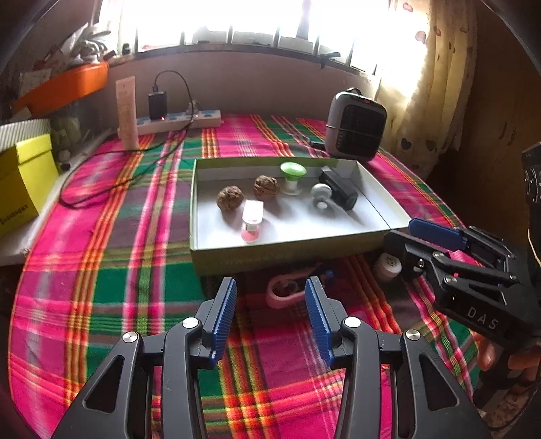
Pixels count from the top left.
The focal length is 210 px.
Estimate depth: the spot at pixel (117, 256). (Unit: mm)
162 mm
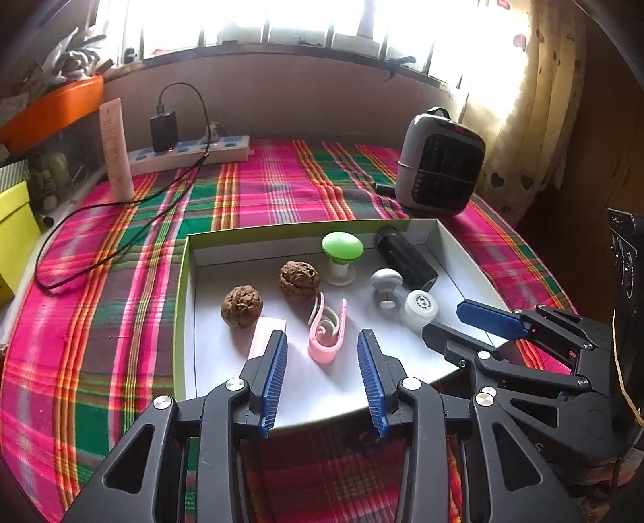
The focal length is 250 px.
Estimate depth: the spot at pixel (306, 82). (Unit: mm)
416 mm
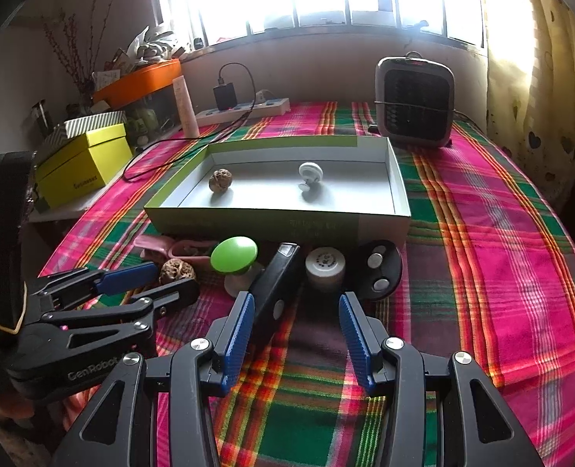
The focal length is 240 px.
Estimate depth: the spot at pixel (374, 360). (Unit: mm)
69 mm
